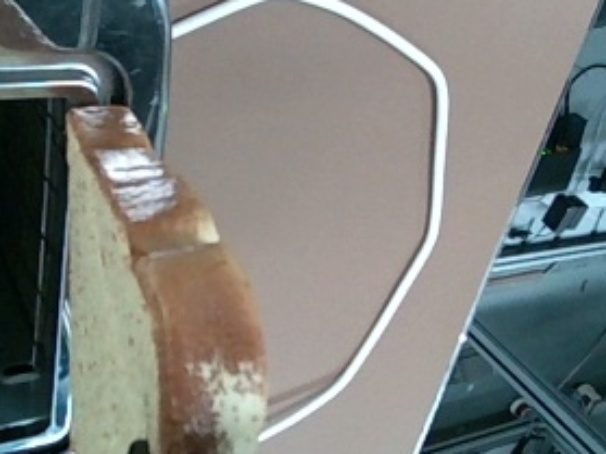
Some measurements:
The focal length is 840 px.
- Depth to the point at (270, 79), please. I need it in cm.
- Estimated at 49.7 centimetres.
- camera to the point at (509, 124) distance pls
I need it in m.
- Approximately 0.627 metres.
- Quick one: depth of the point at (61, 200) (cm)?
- I'd estimate 26.5 centimetres.
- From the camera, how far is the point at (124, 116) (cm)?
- Its depth is about 18.6 centimetres.
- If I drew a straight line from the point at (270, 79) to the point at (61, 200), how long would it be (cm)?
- Around 25.2 centimetres, point to point.
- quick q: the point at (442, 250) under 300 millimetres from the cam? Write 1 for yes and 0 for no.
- 0
